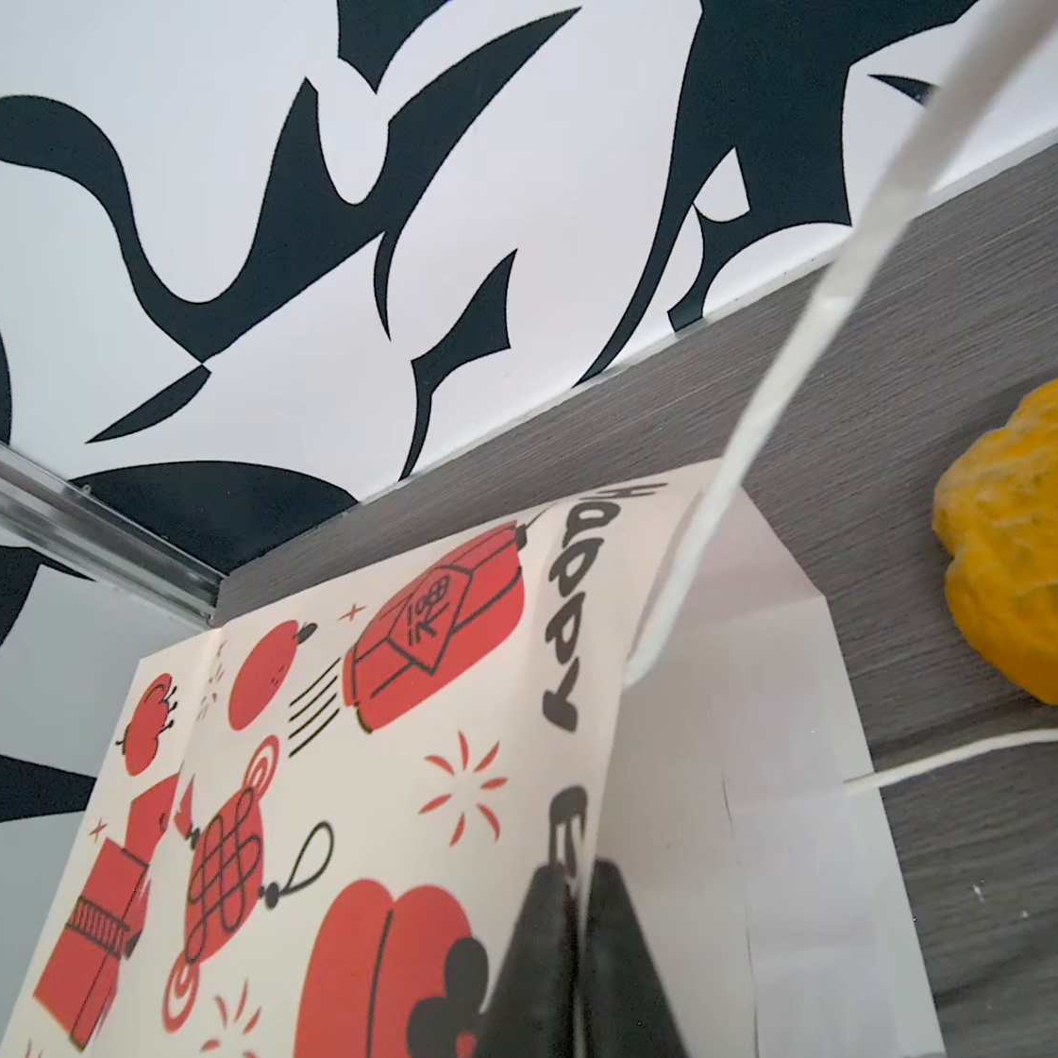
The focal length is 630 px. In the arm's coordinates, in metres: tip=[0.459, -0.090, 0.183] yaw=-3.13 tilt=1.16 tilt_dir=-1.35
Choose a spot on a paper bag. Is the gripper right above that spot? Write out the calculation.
Paper bag: pixel (361, 761)
Spot straight below the gripper: (777, 985)
Error right in the image: about -0.056 m
Error up in the image: about 0.033 m
Image right, in the arm's axes = (cos(yaw), sin(yaw)) = (cos(-3.13), sin(-3.13)) = (-1.000, -0.012)
Image up, in the arm's axes = (-sin(yaw), cos(yaw)) = (0.012, -1.000)
Move = error right * image right + error up * image up = -0.056 * (-1.000, -0.012) + 0.033 * (0.012, -1.000) = (0.056, -0.032) m
Goal = tip + move = (0.459, -0.090) + (0.056, -0.032) = (0.515, -0.122) m
Distance to move = sqrt(0.056^2 + (-0.032)^2) = 0.064 m
Lined up (within 0.02 m)? 0.064 >= 0.02, so no
